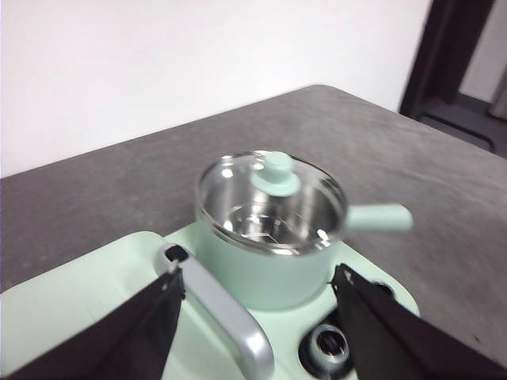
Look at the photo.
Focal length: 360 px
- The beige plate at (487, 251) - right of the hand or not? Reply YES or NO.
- I can't tell, because I don't see any beige plate.
- Can the camera see the lid knob right now? Reply YES or NO.
- YES
